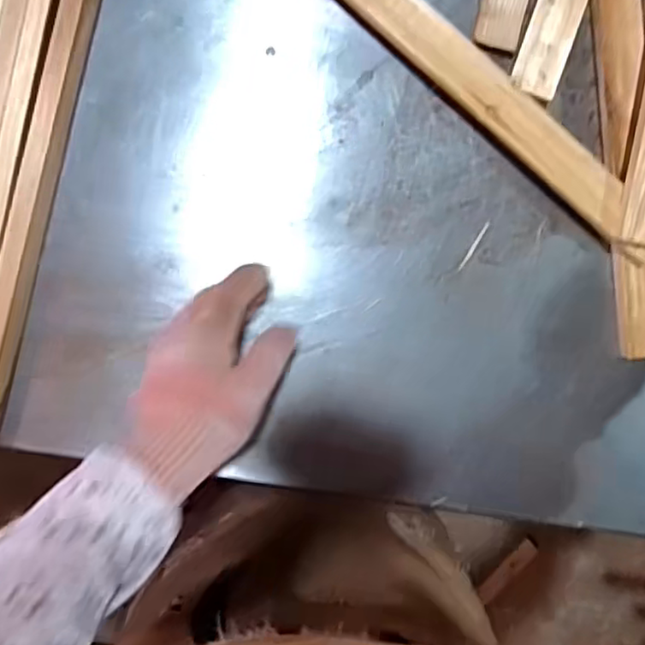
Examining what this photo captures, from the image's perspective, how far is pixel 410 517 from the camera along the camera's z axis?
74.5cm

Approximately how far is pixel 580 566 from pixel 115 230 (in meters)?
1.134

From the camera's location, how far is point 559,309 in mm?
548

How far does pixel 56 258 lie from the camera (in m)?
0.534

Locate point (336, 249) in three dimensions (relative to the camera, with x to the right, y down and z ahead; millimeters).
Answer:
(15, -63, 539)

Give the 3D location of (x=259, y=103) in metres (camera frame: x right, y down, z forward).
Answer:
(-0.049, -0.181, 0.526)

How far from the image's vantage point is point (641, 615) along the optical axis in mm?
1266

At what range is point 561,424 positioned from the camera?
556mm

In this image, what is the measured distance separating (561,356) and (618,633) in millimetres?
984

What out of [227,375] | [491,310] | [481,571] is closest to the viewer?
[227,375]

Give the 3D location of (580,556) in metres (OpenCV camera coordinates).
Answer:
(0.514, 0.455, 1.259)

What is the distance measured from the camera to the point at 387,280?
544 millimetres

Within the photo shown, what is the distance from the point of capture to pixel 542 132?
0.496 meters

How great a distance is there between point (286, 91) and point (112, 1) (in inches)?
5.84

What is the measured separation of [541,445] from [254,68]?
1.319 ft

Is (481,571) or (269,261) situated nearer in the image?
(269,261)

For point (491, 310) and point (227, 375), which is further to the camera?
point (491, 310)

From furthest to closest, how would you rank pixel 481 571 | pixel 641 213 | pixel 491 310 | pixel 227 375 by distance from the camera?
pixel 481 571, pixel 491 310, pixel 641 213, pixel 227 375

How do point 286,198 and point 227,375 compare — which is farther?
point 286,198

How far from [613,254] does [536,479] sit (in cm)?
20.7

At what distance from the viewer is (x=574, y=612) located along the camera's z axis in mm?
1256

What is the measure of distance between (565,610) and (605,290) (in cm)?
95.3

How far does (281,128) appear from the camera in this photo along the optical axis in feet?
1.735
